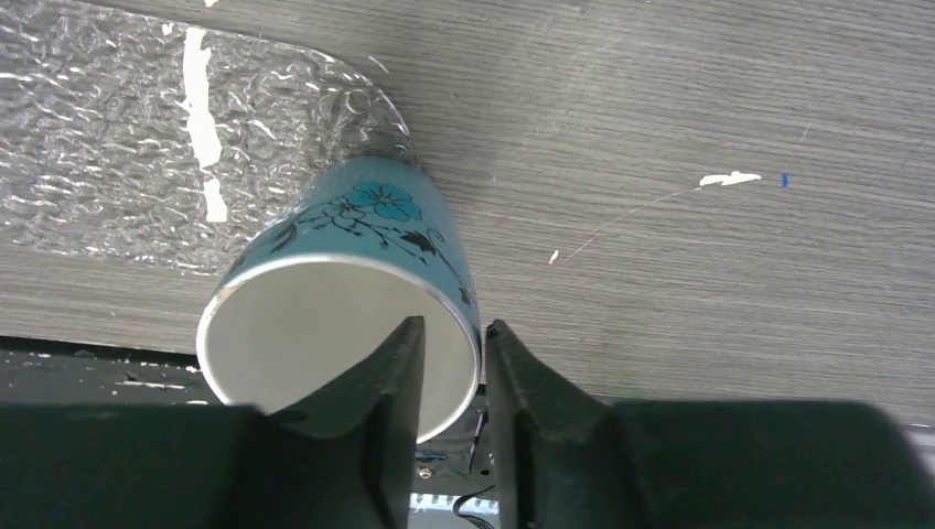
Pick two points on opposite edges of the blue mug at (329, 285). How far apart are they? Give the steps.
Real size ≈ 6.8 cm
Opposite edges: (230, 267), (478, 314)
Size in pixels = sqrt((478 - 230)^2 + (314 - 267)^2) = 252 px
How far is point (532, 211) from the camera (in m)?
0.23
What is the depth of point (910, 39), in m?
0.19
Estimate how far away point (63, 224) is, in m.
0.23
